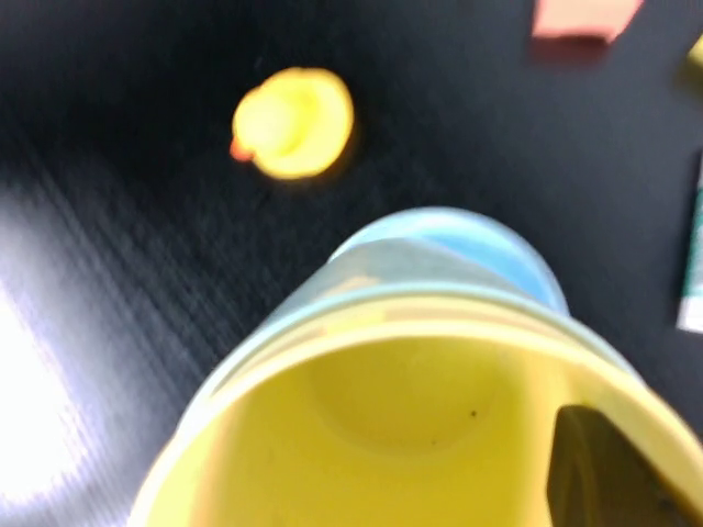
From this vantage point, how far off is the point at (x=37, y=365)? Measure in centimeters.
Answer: 32.2 centimetres
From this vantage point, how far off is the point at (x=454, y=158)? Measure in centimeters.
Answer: 30.1 centimetres
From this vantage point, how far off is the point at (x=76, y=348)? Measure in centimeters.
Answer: 32.0 centimetres
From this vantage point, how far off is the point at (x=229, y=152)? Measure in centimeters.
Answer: 31.6 centimetres
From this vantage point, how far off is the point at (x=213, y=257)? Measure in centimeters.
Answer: 31.4 centimetres
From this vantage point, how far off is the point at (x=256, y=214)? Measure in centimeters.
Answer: 31.3 centimetres
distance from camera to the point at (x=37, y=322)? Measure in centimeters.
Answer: 32.4 centimetres
